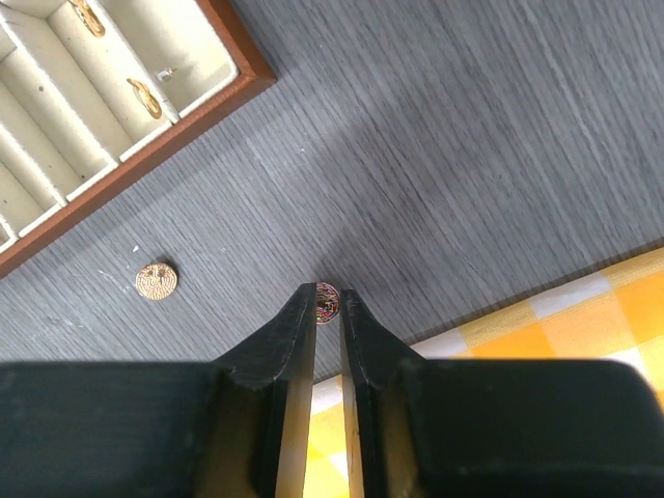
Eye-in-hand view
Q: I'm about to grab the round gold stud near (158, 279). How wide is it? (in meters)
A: About 0.015 m
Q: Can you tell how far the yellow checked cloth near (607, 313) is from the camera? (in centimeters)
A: About 14.0 cm
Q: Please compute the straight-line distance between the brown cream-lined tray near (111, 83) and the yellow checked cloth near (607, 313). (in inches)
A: About 7.3 in
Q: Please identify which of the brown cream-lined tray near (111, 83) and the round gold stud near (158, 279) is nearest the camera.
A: The brown cream-lined tray
